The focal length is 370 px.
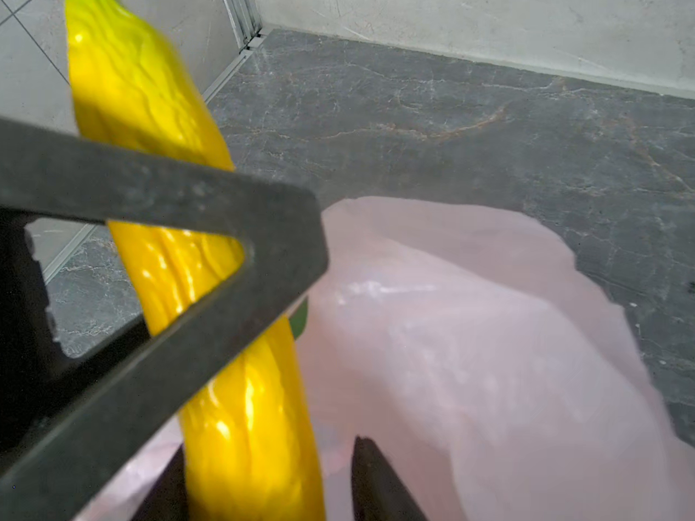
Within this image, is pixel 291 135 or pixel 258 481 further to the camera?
pixel 291 135

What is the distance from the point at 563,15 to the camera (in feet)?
1.290

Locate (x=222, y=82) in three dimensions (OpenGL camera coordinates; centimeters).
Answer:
(-17.9, 23.8, -49.2)

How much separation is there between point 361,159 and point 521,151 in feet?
0.476

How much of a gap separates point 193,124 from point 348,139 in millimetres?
360

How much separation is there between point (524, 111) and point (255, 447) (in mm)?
411

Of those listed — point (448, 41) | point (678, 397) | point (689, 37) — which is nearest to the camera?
point (678, 397)

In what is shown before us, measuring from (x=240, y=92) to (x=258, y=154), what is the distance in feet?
0.390

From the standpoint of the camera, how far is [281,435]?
0.069 meters

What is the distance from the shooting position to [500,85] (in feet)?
1.354

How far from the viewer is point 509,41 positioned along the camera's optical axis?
431 millimetres

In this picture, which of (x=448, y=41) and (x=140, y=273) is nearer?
(x=140, y=273)

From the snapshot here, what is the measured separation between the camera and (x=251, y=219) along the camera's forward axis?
60 mm

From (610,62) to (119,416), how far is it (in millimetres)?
501

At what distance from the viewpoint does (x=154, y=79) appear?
0.060 meters

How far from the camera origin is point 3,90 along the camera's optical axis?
327 millimetres

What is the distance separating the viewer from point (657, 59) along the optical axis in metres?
0.391

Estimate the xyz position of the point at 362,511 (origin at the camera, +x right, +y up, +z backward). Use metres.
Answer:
(0.002, -0.051, -0.085)

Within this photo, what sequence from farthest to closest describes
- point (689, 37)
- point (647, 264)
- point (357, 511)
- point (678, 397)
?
point (689, 37)
point (647, 264)
point (678, 397)
point (357, 511)

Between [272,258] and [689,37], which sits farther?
[689,37]

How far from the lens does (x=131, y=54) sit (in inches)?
2.31

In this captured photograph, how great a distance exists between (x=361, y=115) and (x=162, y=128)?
38.7 centimetres

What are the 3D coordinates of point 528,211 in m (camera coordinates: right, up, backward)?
(0.147, 0.040, -0.343)
